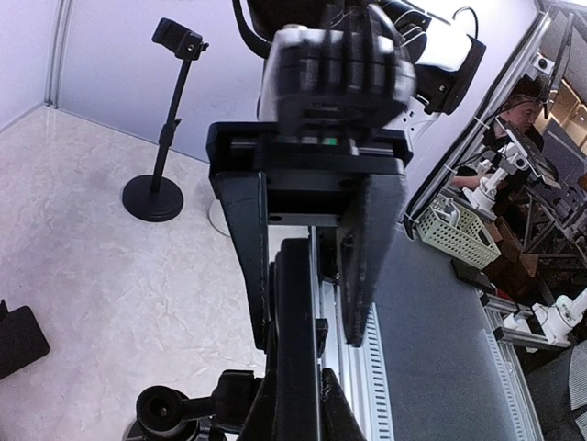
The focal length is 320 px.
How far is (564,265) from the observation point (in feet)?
8.38

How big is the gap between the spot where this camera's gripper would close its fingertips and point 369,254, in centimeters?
6.2

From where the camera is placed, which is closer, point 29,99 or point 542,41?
point 542,41

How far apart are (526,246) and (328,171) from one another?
384.2 centimetres

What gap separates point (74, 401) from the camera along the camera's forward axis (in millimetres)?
259

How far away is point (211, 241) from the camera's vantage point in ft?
1.75

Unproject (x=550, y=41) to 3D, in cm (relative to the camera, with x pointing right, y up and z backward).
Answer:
(61.2, 42.8, -51.7)

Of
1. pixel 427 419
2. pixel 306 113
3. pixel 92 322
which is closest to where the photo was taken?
pixel 306 113

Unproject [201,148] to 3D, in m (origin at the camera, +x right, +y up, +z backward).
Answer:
(-0.229, 0.179, -0.763)

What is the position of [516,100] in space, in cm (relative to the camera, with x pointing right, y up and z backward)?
(52.6, 28.5, -60.5)

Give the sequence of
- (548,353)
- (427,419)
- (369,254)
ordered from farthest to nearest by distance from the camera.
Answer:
1. (548,353)
2. (427,419)
3. (369,254)

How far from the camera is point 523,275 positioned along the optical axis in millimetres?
2587

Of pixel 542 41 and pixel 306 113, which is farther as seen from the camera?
pixel 542 41

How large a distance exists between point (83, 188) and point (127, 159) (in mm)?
129

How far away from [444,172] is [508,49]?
1.173 ft

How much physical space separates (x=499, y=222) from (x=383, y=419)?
10.731ft

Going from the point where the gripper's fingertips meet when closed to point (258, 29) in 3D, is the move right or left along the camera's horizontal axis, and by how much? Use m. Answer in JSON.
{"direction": "left", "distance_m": 0.021}

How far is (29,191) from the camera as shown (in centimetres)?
41.9

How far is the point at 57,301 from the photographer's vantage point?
0.33 metres

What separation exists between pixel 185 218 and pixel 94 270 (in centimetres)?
19.5

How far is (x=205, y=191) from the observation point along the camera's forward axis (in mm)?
624

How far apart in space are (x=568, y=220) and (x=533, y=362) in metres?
2.87

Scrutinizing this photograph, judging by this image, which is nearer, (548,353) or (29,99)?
(29,99)

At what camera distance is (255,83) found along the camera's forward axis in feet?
2.18

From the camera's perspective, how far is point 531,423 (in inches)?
19.17

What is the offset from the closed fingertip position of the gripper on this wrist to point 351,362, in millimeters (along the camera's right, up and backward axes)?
(87, -166, -367)

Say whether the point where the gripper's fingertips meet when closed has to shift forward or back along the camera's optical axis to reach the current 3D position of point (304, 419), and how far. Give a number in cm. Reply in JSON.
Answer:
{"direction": "back", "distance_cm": 3.5}
